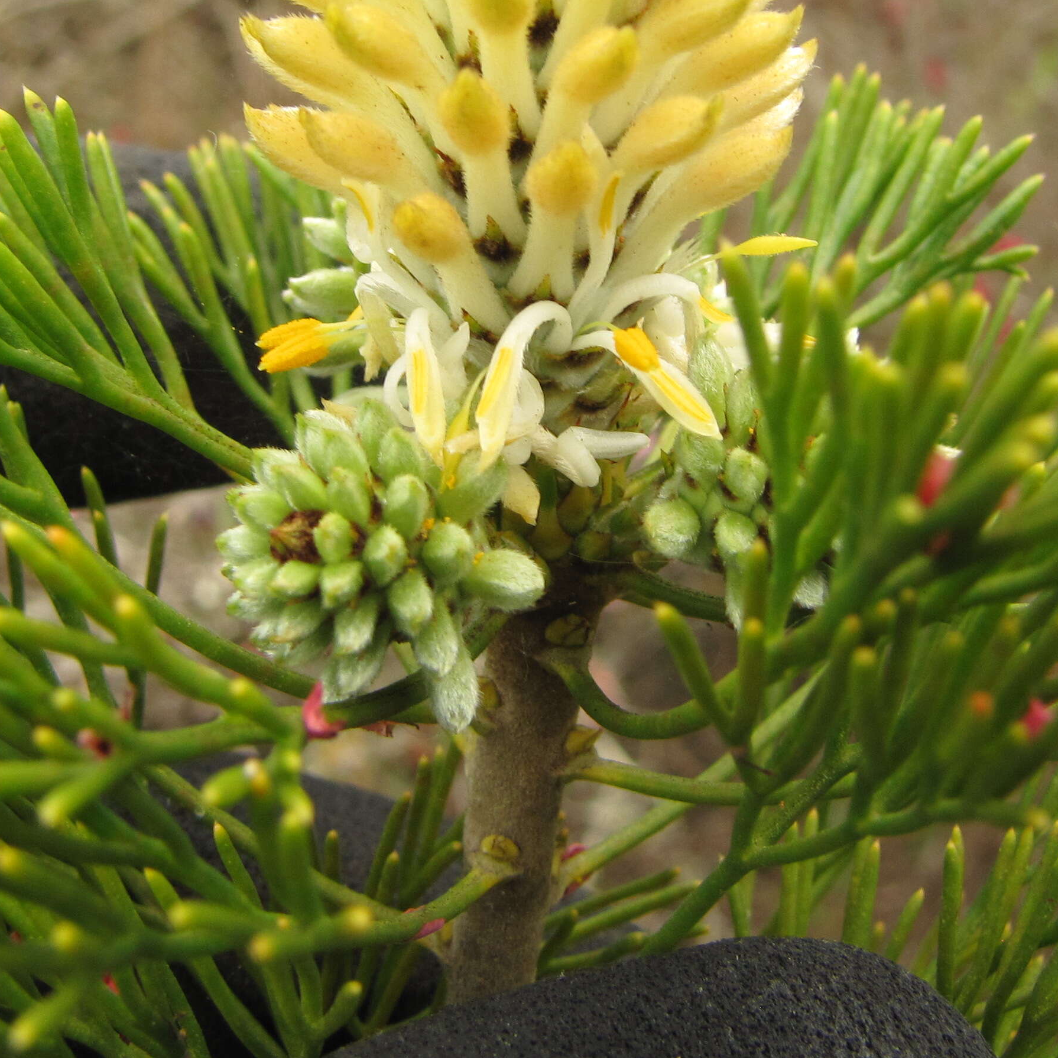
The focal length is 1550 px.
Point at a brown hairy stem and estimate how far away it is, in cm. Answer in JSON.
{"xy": [521, 789], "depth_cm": 12.3}
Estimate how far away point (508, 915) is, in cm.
12.5
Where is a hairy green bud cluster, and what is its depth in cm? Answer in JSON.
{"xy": [372, 558], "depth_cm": 10.1}
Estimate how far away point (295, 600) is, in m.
0.102
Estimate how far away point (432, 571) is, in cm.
10.4
